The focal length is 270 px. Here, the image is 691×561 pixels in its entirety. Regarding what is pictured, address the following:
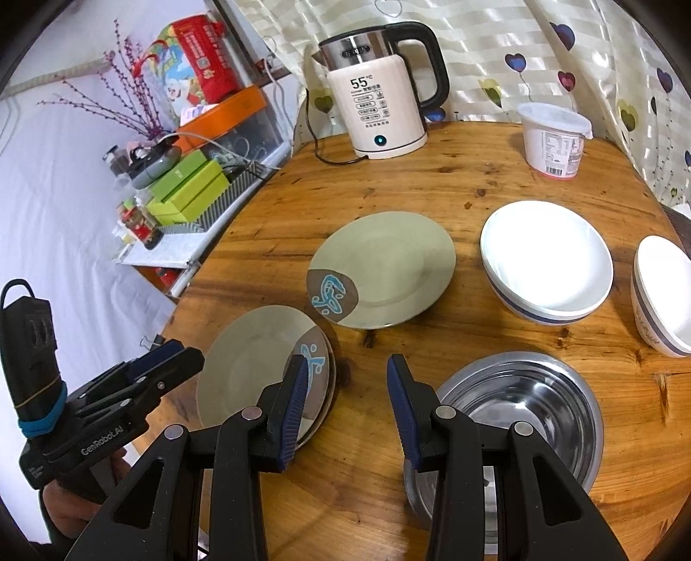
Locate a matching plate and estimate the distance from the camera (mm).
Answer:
(389, 263), 263 mm

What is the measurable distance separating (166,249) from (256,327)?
0.495 metres

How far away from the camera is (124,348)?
0.851 meters

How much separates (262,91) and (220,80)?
141 mm

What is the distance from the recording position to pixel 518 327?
0.185 metres

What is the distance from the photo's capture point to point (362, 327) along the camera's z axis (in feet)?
0.710

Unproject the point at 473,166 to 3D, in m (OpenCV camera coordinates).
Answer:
(0.191, -0.188, 0.329)

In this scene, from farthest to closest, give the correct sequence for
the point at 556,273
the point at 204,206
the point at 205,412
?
the point at 204,206 → the point at 205,412 → the point at 556,273

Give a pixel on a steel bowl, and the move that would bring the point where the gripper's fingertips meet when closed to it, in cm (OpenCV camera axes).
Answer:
(523, 406), offset (12.3, 4.3, 1.3)

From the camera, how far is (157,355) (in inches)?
7.14

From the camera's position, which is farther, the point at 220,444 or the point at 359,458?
the point at 359,458

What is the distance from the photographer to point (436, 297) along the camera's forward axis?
0.207 m

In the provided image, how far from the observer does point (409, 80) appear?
324 mm

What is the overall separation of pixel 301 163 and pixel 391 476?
0.578m

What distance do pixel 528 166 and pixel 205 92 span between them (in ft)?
2.386

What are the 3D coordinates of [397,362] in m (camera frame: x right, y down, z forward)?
(0.023, 0.030, 0.109)

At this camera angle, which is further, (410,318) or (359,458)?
(410,318)

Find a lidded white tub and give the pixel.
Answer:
[553, 138]

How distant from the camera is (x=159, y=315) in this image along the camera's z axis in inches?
40.22

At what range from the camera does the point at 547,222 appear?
0.558 feet
